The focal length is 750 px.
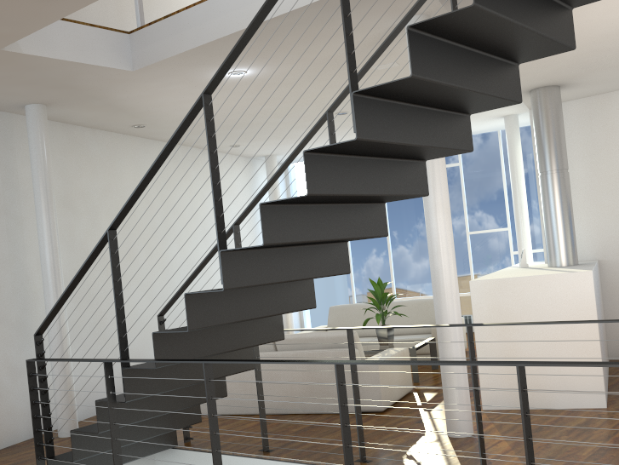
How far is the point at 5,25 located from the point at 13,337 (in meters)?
2.47

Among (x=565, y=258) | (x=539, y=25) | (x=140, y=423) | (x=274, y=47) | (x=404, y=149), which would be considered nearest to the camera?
(x=539, y=25)

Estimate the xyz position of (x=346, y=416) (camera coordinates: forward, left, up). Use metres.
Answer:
(2.73, -0.13, -0.67)

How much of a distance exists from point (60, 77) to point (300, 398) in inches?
106

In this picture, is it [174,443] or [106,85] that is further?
[106,85]

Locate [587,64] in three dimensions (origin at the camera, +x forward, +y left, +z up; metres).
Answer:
(5.15, -1.86, 1.12)

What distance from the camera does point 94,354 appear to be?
6150 millimetres

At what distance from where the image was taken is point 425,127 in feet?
10.1

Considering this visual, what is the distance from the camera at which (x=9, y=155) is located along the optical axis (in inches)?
218

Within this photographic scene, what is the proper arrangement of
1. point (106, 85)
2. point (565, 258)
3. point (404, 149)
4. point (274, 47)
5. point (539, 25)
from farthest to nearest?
point (565, 258)
point (106, 85)
point (274, 47)
point (404, 149)
point (539, 25)

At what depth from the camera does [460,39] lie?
2.78 meters

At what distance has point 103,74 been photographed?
4.84 m

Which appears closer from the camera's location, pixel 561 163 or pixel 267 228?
pixel 267 228

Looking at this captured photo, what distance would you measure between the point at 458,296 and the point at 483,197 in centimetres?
521

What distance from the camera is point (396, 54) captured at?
514 centimetres

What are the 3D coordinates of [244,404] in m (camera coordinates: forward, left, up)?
(5.49, 0.48, -1.26)

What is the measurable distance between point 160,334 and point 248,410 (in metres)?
2.20

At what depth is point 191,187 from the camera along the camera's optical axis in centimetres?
790

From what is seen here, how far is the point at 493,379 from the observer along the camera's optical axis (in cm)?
488

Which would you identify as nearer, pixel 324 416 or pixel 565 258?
pixel 324 416

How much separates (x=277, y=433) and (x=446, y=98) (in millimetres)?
2654

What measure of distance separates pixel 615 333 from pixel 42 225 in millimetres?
4634

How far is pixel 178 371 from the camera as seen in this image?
3.84 metres
